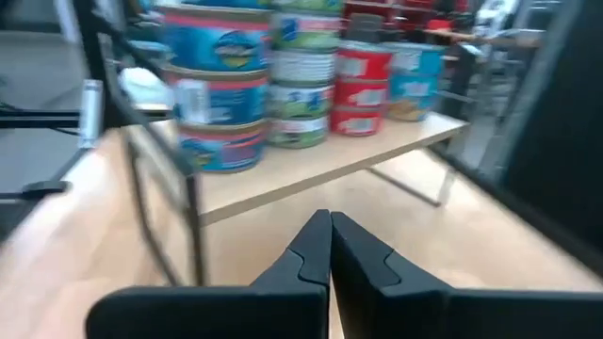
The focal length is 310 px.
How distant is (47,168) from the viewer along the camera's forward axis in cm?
54.7

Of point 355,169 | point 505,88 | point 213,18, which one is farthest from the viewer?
point 505,88

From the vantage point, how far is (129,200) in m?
0.46

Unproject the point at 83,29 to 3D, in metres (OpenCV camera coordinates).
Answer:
(-0.439, -0.282, 0.601)

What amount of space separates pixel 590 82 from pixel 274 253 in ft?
4.58

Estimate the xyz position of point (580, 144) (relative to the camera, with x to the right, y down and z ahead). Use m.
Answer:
(1.083, -0.103, 1.178)

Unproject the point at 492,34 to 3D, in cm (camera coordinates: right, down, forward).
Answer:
(210.2, -152.0, 335.9)

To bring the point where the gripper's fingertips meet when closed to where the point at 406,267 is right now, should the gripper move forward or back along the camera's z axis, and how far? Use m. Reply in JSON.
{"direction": "back", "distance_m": 0.042}

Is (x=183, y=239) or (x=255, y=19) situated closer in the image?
(x=255, y=19)

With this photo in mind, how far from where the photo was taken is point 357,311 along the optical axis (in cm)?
7.1

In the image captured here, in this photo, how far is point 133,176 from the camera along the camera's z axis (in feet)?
1.19

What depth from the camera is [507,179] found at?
1480 mm

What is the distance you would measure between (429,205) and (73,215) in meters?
0.54

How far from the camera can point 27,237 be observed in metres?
0.38

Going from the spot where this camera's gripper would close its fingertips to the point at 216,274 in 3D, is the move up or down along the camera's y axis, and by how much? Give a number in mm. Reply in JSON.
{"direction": "down", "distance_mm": 100}

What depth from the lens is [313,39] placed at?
0.873 ft

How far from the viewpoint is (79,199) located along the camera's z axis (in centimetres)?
45.3

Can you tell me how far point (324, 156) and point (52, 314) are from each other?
0.997ft

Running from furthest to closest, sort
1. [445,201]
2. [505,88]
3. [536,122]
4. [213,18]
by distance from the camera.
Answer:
1. [505,88]
2. [536,122]
3. [445,201]
4. [213,18]

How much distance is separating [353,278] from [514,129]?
1.68m

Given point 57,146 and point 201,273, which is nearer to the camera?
point 201,273

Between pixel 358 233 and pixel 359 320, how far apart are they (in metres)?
0.02

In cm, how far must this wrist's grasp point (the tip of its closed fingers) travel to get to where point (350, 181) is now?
45.7

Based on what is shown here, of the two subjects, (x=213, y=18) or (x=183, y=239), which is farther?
(x=183, y=239)

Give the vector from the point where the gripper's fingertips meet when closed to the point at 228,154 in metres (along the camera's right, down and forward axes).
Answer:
(-0.072, -0.032, 0.140)

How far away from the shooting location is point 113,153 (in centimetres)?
59.0

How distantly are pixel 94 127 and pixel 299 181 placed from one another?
567mm
